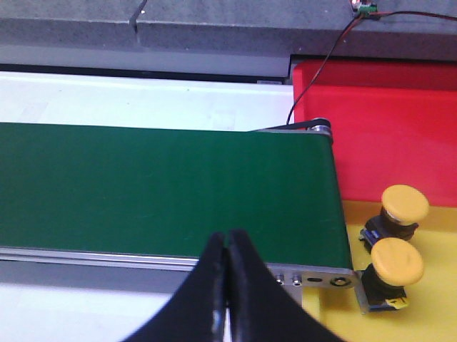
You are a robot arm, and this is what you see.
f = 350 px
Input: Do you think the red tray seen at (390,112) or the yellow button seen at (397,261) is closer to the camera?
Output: yellow button
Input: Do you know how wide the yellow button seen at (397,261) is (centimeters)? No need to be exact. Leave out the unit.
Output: 4
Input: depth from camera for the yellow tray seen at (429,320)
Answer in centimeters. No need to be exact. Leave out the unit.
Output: 31
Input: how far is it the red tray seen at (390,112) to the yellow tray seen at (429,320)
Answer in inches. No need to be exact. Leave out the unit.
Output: 11
